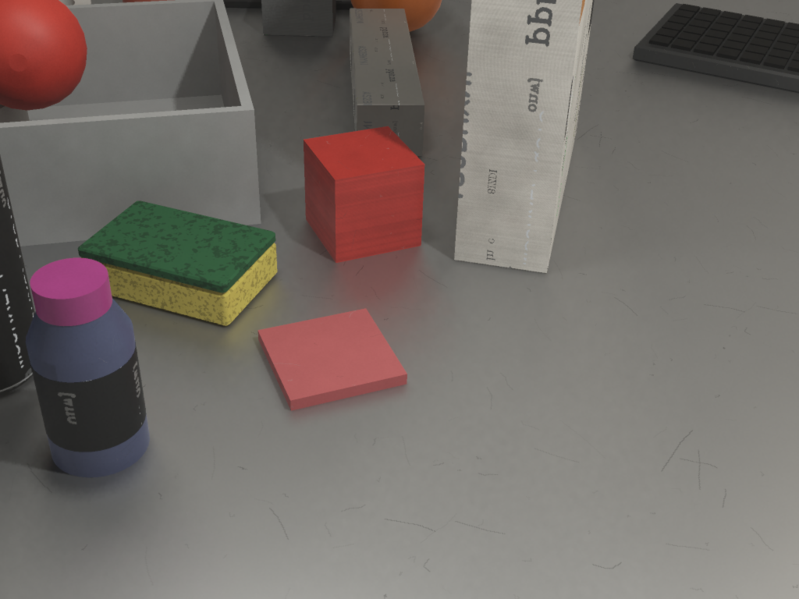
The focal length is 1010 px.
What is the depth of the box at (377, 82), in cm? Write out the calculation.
Physical size ≈ 4.8 cm
Edges: (352, 84), (419, 80)
Size in the image = √((419 - 352)² + (84 - 80)²) = 67 px
Depth = focal length · physical size / size in the image = 1010 · 4.8 / 67 = 72.4 cm
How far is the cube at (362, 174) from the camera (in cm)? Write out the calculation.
Physical size ≈ 7.5 cm
Edges: (355, 131), (375, 254)
Size in the image = √((375 - 355)² + (254 - 131)²) = 125 px
Depth = focal length · physical size / size in the image = 1010 · 7.5 / 125 = 60.6 cm
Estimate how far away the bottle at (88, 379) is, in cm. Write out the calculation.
Physical size ≈ 9.6 cm
Edges: (63, 260), (109, 474)
Size in the image = √((109 - 63)² + (474 - 260)²) = 219 px
Depth = focal length · physical size / size in the image = 1010 · 9.6 / 219 = 44.3 cm
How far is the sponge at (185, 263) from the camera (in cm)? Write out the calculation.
Physical size ≈ 9.9 cm
Edges: (87, 241), (267, 282)
Size in the image = √((267 - 87)² + (282 - 241)²) = 185 px
Depth = focal length · physical size / size in the image = 1010 · 9.9 / 185 = 54.0 cm
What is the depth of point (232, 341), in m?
0.519
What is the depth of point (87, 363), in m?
0.403
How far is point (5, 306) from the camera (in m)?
0.458
